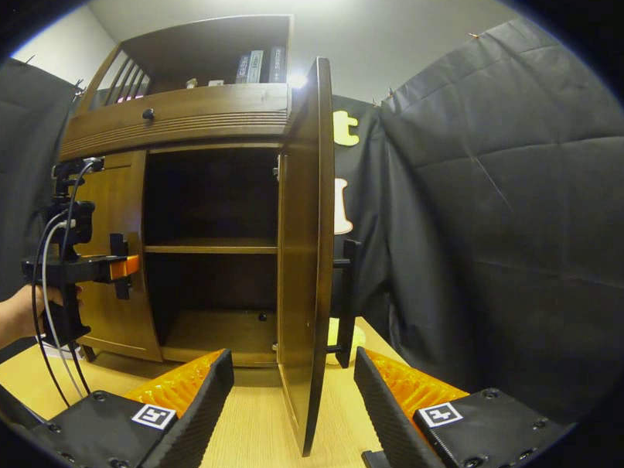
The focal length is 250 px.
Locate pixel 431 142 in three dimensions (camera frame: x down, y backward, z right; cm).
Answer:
(-50.9, -105.1, 58.6)

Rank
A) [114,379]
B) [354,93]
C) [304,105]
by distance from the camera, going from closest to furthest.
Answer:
[304,105] → [114,379] → [354,93]

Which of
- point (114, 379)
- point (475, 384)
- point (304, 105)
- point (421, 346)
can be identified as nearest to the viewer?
point (304, 105)

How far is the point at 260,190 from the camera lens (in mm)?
807

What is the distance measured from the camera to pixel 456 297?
87.0 cm

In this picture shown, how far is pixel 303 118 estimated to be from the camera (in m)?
0.226

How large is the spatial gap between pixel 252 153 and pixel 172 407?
1.711 ft

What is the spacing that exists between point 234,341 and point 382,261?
94.0 centimetres

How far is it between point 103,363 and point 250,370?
1.473 feet

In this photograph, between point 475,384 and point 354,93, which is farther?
point 354,93

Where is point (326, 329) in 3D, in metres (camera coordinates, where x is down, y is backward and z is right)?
(0.081, -0.177, 0.012)

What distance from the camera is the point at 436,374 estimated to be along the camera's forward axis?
0.812 m

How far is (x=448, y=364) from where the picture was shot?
0.791 meters

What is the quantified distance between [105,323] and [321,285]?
0.574 metres

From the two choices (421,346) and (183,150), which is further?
(421,346)

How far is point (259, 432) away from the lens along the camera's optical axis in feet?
1.053

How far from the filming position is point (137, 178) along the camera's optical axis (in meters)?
0.409

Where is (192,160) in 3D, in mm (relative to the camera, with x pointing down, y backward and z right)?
(-205, -527, -283)

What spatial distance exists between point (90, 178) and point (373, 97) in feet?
6.076

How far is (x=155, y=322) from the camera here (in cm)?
45.6

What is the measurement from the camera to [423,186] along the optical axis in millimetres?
1098

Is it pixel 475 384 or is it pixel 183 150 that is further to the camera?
pixel 475 384

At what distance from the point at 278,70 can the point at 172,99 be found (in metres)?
0.361
